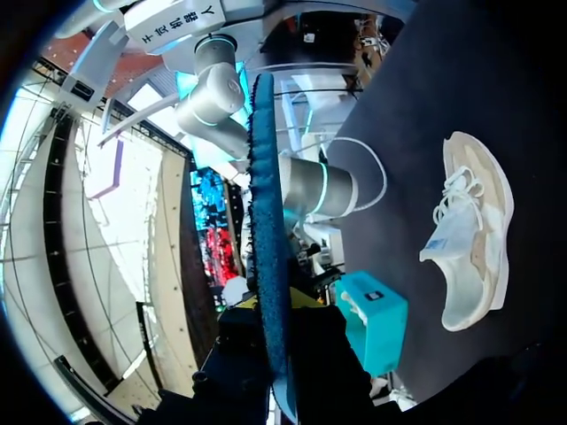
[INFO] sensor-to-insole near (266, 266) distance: 0.06 metres.
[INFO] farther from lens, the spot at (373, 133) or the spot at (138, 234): The spot at (138, 234).
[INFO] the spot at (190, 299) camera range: 5.18 metres.
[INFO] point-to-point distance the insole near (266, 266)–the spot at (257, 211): 0.02 metres.
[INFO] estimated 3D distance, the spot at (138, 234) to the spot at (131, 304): 1.98 metres.
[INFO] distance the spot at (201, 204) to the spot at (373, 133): 6.57 metres.
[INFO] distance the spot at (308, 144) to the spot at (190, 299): 5.83 metres.
